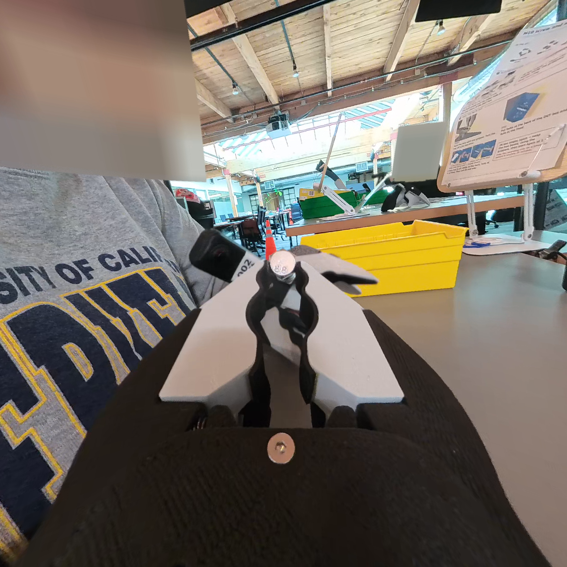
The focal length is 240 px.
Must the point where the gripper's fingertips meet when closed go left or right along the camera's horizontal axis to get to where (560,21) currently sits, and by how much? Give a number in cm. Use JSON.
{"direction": "right", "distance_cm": 66.8}

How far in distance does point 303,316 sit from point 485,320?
1.064 ft

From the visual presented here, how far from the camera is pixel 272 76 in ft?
14.80

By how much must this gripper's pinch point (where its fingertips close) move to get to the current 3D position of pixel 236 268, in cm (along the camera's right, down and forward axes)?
(-5.4, -0.4, 11.9)

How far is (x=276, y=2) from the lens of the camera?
290.2 cm

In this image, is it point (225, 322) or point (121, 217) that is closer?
point (225, 322)

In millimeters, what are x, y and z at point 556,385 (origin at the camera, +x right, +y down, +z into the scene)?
(231, 86, 201)

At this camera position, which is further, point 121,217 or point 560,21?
point 560,21

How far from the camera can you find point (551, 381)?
20.6 centimetres

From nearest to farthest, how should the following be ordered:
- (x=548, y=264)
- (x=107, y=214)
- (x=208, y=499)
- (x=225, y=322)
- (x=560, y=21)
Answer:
(x=208, y=499)
(x=225, y=322)
(x=107, y=214)
(x=548, y=264)
(x=560, y=21)

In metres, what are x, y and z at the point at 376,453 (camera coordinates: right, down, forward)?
(0.019, 0.035, 0.049)

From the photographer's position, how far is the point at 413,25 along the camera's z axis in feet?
12.14

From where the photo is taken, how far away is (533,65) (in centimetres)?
51.9

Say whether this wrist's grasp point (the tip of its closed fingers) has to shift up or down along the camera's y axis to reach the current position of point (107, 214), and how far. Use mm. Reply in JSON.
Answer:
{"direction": "up", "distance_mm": 57}

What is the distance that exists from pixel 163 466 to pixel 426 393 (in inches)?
2.58

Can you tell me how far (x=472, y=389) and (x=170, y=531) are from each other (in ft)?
0.84

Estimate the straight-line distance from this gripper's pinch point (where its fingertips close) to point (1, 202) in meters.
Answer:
0.20

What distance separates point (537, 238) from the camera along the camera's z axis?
0.62m

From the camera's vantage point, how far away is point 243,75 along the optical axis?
4.31 m

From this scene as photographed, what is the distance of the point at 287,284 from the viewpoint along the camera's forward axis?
260mm

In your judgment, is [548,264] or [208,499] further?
[548,264]

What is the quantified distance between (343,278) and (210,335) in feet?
0.41

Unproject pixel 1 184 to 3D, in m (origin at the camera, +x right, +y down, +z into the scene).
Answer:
(-0.198, -0.070, 0.167)

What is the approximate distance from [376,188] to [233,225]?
410.8 centimetres

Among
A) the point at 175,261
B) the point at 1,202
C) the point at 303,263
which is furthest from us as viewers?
the point at 175,261

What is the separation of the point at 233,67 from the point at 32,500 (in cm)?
548.7

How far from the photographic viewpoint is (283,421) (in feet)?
0.69
